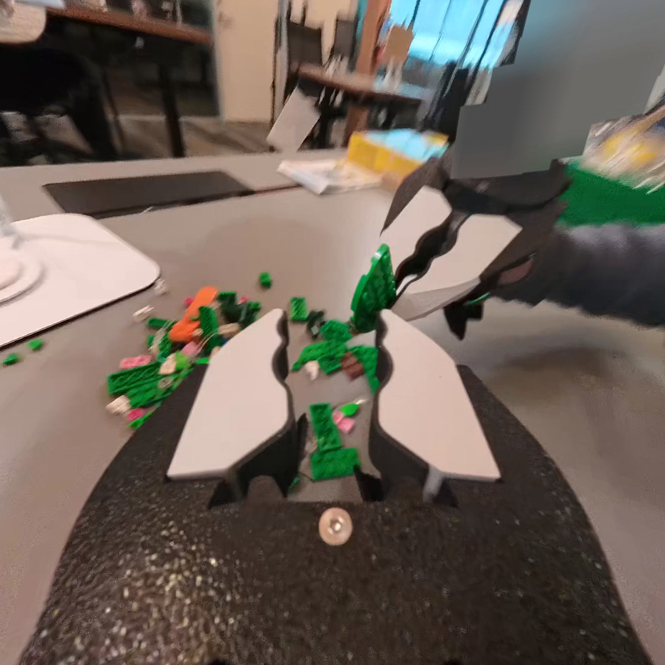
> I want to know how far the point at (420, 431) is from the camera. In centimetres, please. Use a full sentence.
Seen from the camera, the point at (420, 431) lies at a depth of 7.1 cm.
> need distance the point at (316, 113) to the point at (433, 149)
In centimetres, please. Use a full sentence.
The actual distance between the point at (316, 113) and the point at (433, 149) is close to 235.3 cm.
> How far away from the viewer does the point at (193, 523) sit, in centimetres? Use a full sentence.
In this image, the depth of the point at (193, 523) is roughly 5.0 cm.
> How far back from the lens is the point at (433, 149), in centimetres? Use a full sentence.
The point at (433, 149) lies at roughly 68.5 cm from the camera.
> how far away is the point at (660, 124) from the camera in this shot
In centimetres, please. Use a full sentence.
The point at (660, 124) sits 137.2 cm from the camera.
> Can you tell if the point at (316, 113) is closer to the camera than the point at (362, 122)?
yes
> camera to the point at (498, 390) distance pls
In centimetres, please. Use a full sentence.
Relative to the camera, the point at (498, 390) sits at a depth of 25.8 cm.
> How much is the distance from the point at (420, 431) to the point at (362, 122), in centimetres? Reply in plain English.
Straight-line distance, the point at (420, 431) to the point at (362, 122): 419.6 cm.
